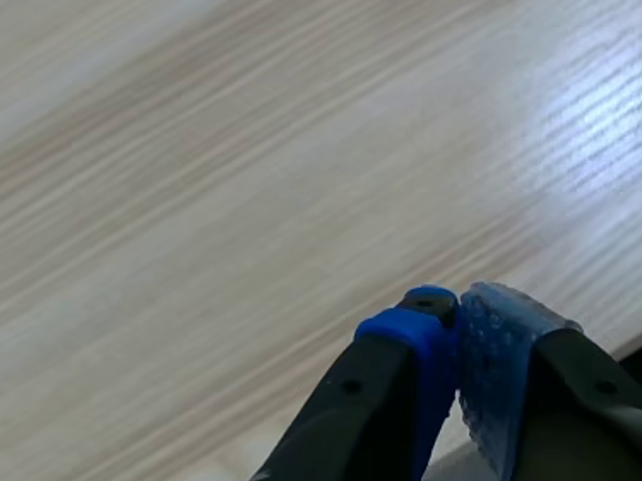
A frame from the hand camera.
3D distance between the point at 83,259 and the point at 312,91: 4 inches.
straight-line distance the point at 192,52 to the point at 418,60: 4 inches.
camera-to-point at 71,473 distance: 9 inches.
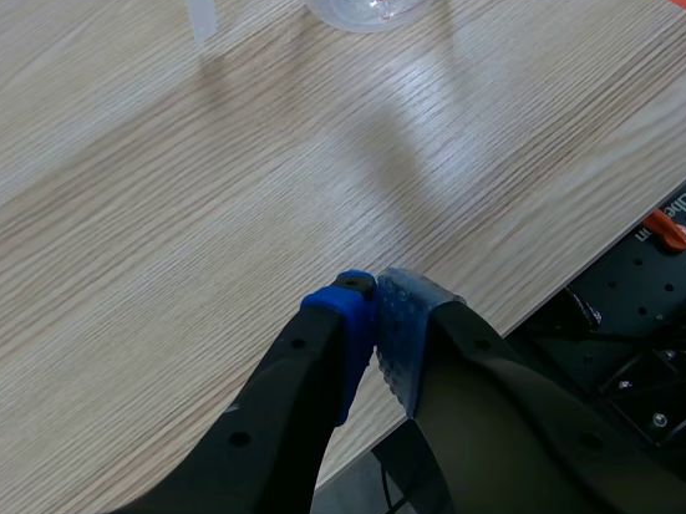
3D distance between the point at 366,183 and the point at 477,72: 3 inches.
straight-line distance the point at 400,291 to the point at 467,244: 4 inches.
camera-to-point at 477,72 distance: 9 inches.
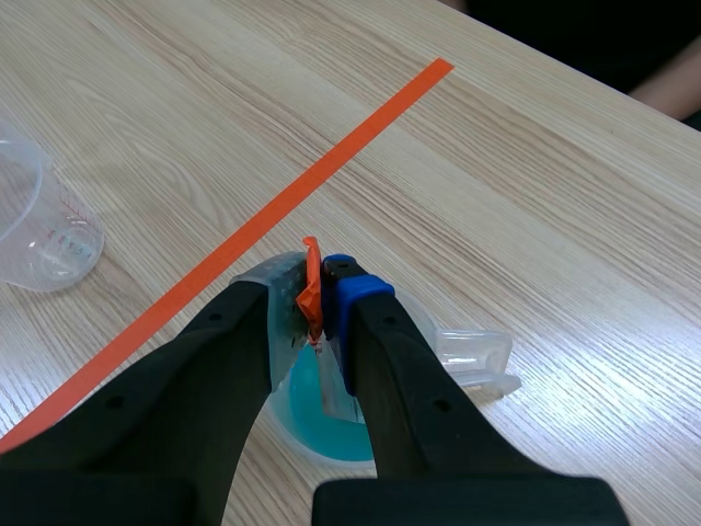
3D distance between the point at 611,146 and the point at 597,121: 1 inch.
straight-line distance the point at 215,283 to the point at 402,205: 6 inches.
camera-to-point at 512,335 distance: 12 inches.
